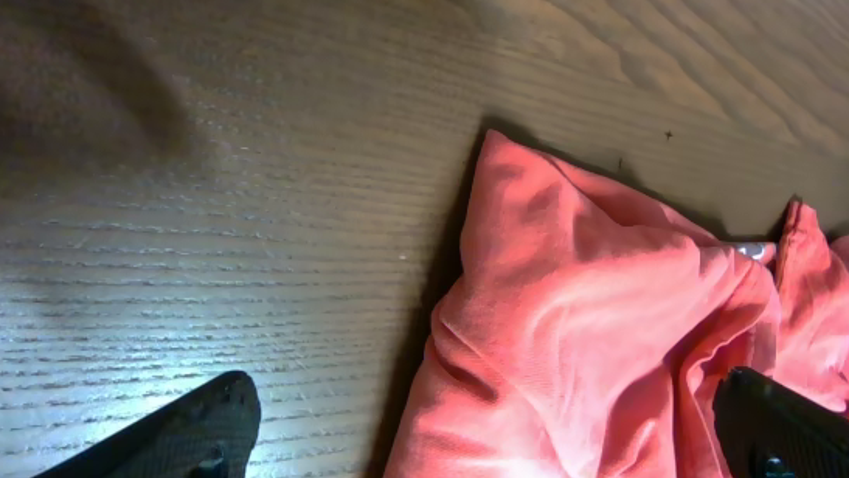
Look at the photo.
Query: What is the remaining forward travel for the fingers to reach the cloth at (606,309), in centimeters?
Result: 9.5
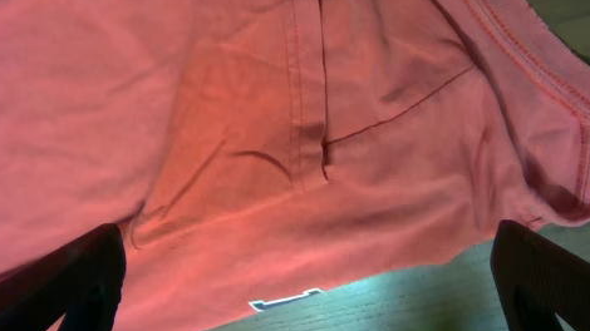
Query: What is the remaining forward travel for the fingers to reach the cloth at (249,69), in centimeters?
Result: 13.3
